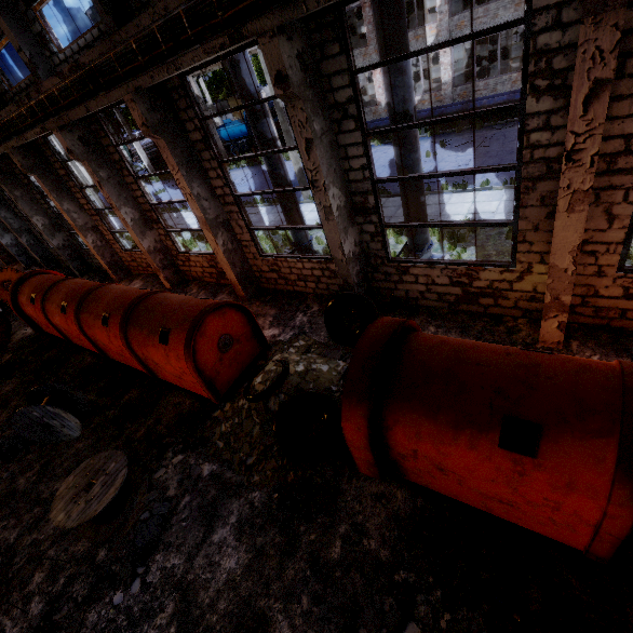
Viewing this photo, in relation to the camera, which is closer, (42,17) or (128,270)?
(42,17)

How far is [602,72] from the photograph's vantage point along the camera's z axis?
4.25 meters

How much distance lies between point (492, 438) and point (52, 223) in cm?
2233

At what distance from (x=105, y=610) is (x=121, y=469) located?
228 centimetres

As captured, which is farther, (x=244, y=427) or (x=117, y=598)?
(x=244, y=427)

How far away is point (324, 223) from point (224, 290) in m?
6.59

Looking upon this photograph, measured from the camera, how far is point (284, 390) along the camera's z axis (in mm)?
7632

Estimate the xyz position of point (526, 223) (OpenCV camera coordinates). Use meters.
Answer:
(3.96, -1.76, 6.55)

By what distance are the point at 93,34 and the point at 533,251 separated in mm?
11753

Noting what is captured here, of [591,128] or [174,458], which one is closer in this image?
[591,128]

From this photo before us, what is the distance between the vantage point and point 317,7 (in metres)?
5.16

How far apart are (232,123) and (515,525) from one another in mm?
41547

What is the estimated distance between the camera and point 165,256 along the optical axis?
557 inches

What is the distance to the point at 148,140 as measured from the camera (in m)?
42.5

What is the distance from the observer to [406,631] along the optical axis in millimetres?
4458

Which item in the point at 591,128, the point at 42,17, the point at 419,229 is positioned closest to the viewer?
the point at 591,128

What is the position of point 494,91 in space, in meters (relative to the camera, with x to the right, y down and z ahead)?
(10.76, -13.66, 21.15)

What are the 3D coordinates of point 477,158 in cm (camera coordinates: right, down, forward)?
(794, -779, 1712)

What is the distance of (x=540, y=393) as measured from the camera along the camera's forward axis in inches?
164

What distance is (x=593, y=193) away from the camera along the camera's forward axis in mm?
5736

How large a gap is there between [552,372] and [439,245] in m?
8.52

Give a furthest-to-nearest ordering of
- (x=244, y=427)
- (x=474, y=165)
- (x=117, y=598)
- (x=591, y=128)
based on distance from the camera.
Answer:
(x=474, y=165) > (x=244, y=427) > (x=117, y=598) > (x=591, y=128)

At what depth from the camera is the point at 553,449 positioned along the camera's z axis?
3.93 metres
